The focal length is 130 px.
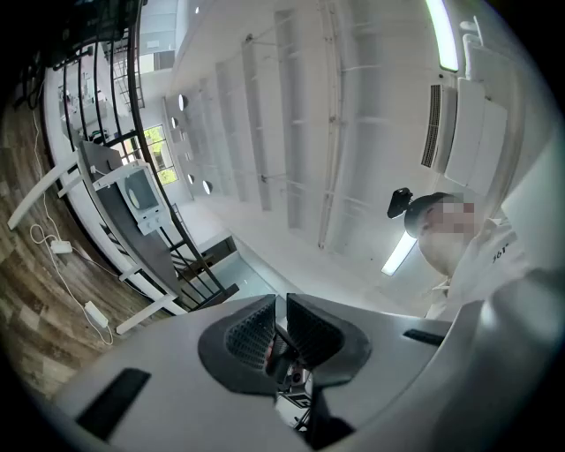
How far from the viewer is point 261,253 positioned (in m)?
3.642

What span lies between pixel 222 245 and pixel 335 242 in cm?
463.3

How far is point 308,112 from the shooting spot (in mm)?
2219

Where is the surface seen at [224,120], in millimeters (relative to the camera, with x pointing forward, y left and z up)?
(3928, 2107, 4067)

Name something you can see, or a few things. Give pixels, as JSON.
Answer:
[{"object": "microwave", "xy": [139, 193]}]

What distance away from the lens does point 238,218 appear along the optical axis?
16.798 ft

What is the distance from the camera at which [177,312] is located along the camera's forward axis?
1.878 meters

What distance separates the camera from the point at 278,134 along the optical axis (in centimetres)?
301.3

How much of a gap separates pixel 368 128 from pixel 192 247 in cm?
330.1

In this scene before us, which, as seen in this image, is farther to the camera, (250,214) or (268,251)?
(250,214)

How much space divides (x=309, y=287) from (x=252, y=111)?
5023mm

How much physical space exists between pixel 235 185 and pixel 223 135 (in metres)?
2.149

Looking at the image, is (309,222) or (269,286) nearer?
(309,222)

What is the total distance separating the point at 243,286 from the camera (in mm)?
4940

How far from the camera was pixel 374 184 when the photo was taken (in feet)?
6.550

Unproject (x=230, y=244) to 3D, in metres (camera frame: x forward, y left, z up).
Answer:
(5.803, 2.284, -0.689)

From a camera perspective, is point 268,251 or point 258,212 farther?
point 258,212

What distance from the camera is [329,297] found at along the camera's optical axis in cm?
250.9
